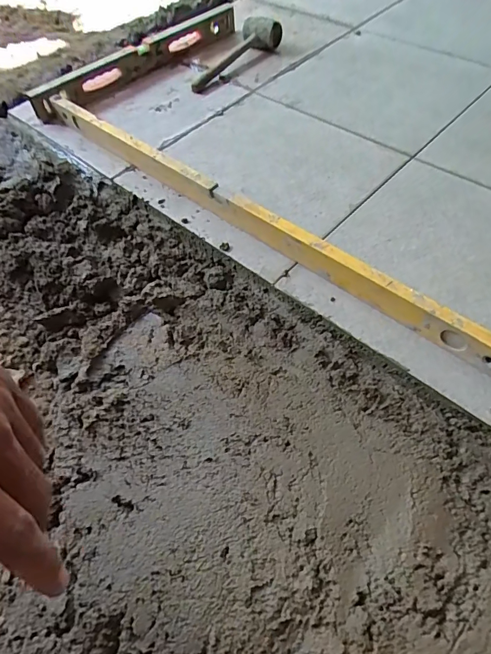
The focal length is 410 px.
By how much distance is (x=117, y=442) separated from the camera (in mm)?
508

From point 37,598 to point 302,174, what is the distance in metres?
0.75

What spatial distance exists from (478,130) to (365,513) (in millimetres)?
770

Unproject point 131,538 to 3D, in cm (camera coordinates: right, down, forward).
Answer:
(-12.3, 22.9, 44.7)

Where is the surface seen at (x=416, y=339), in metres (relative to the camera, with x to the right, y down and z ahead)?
(0.230, 0.016, 0.556)

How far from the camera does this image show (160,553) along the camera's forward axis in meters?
0.44

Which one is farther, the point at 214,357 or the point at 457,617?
the point at 214,357

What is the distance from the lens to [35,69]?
1299mm

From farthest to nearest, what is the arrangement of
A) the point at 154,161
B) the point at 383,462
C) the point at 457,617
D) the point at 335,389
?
1. the point at 154,161
2. the point at 335,389
3. the point at 383,462
4. the point at 457,617

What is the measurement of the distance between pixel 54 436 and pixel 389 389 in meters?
0.43

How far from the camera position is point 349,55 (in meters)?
1.05

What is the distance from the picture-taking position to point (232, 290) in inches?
25.48

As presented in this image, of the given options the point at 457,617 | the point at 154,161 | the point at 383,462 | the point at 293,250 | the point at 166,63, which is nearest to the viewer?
the point at 457,617

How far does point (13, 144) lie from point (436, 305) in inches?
35.71

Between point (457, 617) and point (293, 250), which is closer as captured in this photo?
point (457, 617)

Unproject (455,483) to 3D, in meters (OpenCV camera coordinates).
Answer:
(0.238, 0.177, 0.468)

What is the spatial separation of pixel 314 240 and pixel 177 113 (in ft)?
1.79

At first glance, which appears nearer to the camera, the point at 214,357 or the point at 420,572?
the point at 420,572

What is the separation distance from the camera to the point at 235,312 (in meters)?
0.61

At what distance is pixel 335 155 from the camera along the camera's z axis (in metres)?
0.80

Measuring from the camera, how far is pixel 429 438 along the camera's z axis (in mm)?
496

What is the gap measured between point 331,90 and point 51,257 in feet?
2.34

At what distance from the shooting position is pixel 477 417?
49.4cm
